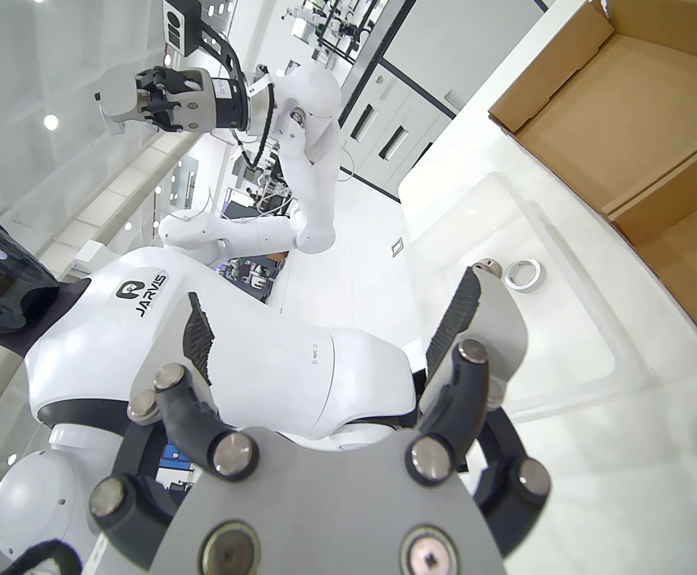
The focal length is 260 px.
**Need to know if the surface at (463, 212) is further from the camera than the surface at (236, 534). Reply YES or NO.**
YES.

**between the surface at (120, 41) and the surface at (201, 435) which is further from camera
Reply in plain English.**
Probably the surface at (120, 41).

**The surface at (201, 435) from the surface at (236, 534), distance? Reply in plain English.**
The distance is about 23 millimeters.

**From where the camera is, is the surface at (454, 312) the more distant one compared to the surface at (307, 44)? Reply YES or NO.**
NO.

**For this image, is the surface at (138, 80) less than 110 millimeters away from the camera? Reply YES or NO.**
NO.

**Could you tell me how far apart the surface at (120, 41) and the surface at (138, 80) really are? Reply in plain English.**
Somewhere around 5806 millimeters.

